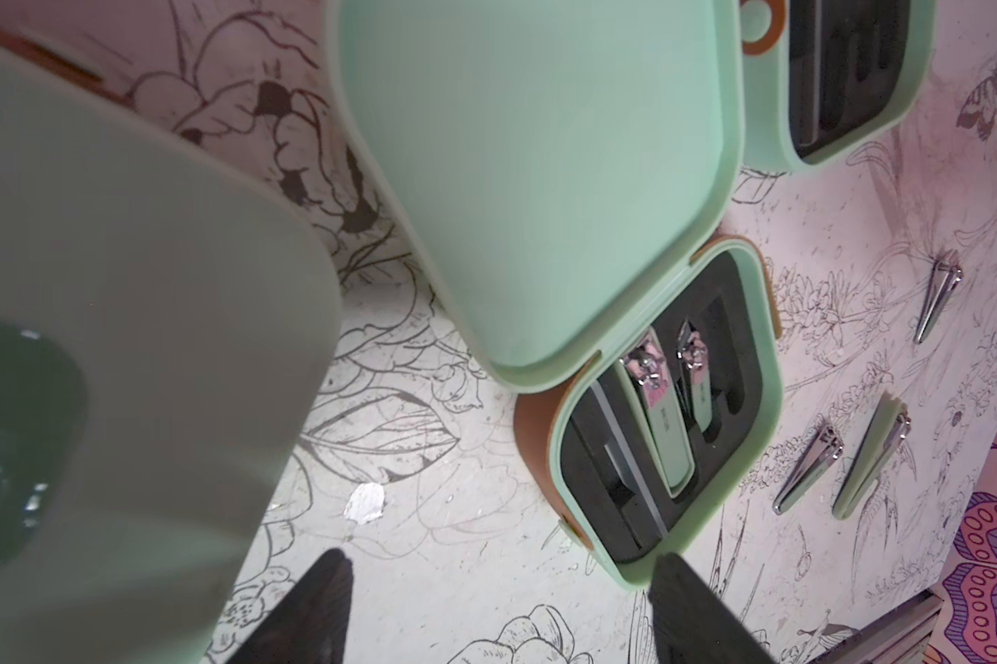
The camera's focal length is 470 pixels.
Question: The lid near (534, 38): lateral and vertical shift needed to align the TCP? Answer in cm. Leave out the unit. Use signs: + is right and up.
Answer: [0.6, 9.3]

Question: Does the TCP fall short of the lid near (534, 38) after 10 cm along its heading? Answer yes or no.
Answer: No.

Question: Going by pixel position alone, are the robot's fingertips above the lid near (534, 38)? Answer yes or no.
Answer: No.

